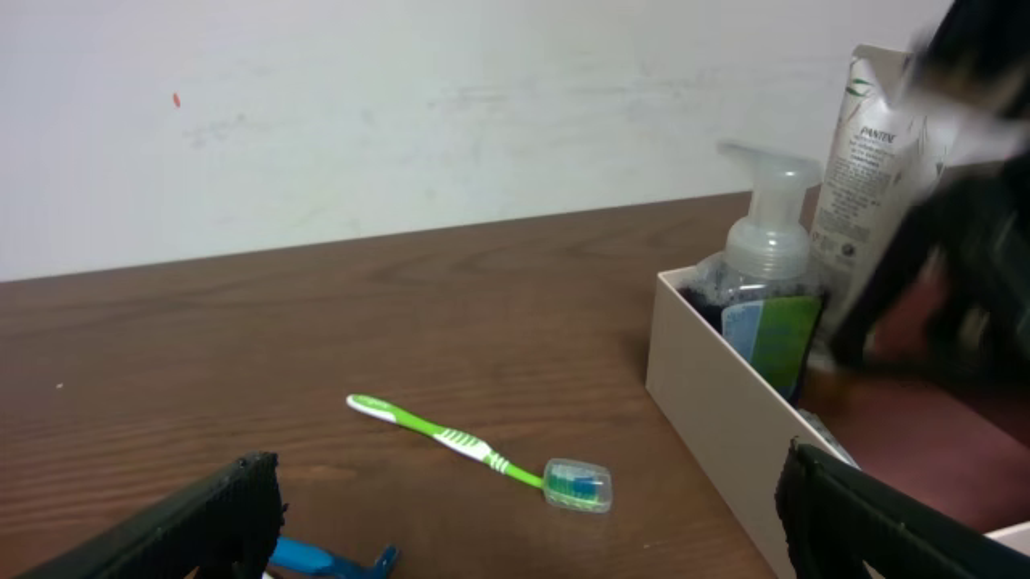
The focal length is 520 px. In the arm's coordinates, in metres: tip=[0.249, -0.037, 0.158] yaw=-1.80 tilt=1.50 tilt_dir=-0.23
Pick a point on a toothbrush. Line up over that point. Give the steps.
Toothbrush: pixel (573, 483)
Where the gripper would land: below the picture
Gap right in the picture ≈ 0.026 m
Gap up in the picture ≈ 0.122 m
Picture right, in the arm's axes = (cos(yaw), sin(yaw)) = (cos(-1.80), sin(-1.80)) = (-0.227, -0.974)
Picture up, in the arm's axes = (-sin(yaw), cos(yaw)) = (0.974, -0.227)
Move = gap right · picture right + gap up · picture up = 0.026 · (-0.227, -0.974) + 0.122 · (0.974, -0.227) = (0.113, -0.053) m
Goal = tip + move = (0.249, -0.037) + (0.113, -0.053) = (0.362, -0.090) m
Length of the move = √(0.113² + (-0.053)²) = 0.125 m
Already lined up (within 0.02 m)? 0.125 ≥ 0.02, so no
